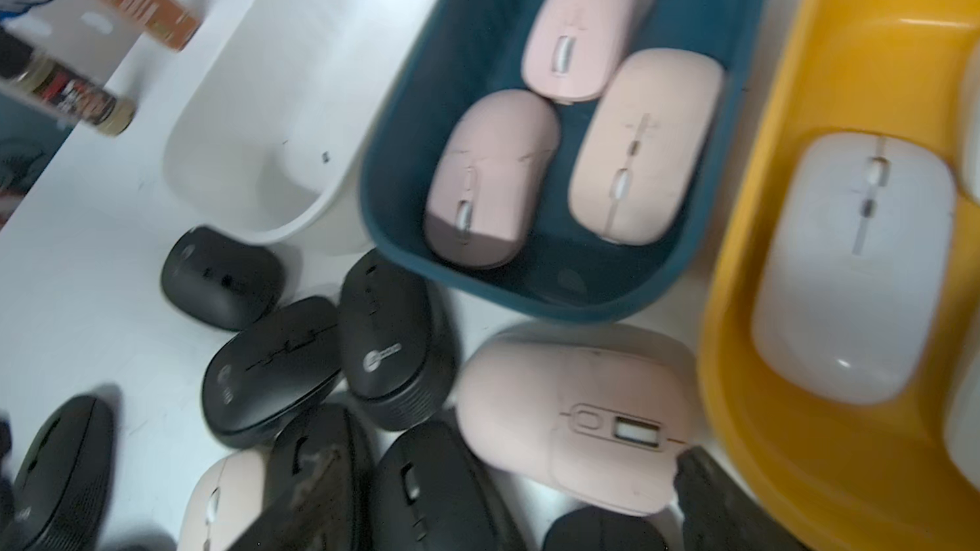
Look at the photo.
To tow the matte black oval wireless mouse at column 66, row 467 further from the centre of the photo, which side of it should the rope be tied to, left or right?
Left
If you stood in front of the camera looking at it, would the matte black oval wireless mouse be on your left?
No
